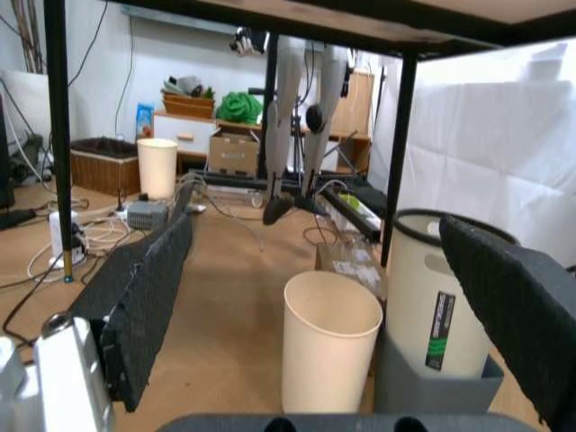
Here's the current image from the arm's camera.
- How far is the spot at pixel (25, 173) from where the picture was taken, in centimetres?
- Around 175.7 cm
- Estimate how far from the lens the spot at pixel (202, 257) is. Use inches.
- Around 52.4 in
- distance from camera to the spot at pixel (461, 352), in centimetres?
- Around 52.4 cm
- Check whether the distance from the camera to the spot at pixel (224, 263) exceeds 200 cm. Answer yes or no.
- No
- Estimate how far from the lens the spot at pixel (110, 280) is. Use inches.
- Around 3.1 in
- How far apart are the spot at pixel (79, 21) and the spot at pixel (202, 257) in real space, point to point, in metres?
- Around 1.961 m
